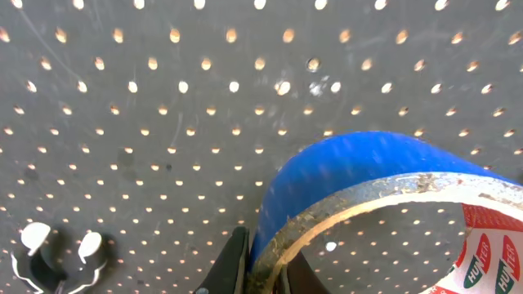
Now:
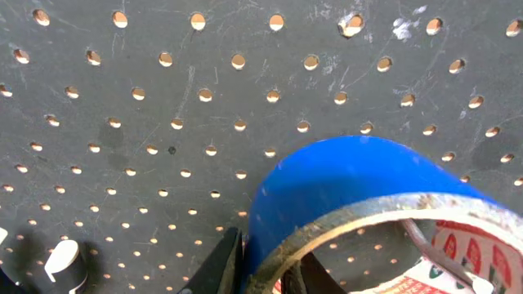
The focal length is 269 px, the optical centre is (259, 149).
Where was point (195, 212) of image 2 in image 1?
[187, 210]
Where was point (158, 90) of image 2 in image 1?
[158, 128]
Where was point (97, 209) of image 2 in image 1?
[114, 209]
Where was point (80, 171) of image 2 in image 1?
[103, 183]
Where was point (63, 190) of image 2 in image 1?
[89, 196]
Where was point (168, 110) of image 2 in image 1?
[165, 141]
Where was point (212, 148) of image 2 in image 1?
[197, 165]
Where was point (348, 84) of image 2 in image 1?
[285, 123]
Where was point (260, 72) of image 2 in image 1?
[226, 116]
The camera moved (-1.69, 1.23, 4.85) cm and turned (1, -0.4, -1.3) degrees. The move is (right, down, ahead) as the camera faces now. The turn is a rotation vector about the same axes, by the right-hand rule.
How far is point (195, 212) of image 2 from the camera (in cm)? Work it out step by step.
Match in image 1: (187, 210)
Lens distortion: small
Without the rotation = (187, 210) rotated by (-1, 0.4, 1.3) degrees = (187, 213)
Shift in x = 187 - 195 = -8 px, too small to triangulate
Depth by eye: about 13.9 cm
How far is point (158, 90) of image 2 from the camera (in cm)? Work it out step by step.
Match in image 1: (158, 128)
Lens distortion: small
Without the rotation = (158, 128) rotated by (-1, 0.4, 1.3) degrees = (161, 131)
Shift in y = 131 - 90 = 41 px
Pixels from centre = 131 - 149 = -18 px
Depth = (focal length * move down - pixels from centre * move ahead) / shift = (269 * 1.23 - (-18) * 4.85) / 41 = (330.87 - (-87.3)) / 41 = 418.17 / 41 = 10.2 cm
